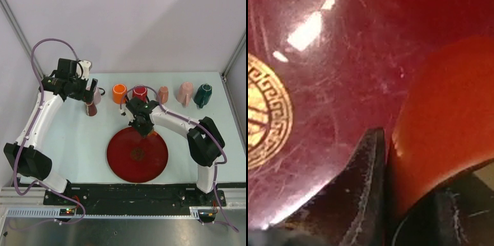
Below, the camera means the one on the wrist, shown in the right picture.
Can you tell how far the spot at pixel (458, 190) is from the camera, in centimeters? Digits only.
9.5
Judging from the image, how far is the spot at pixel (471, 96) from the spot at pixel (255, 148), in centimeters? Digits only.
12.4
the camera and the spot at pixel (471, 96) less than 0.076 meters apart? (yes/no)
No.
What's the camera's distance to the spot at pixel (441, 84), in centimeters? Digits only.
13.0
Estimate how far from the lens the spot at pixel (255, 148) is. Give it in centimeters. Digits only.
21.6
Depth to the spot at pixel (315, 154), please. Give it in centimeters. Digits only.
21.8
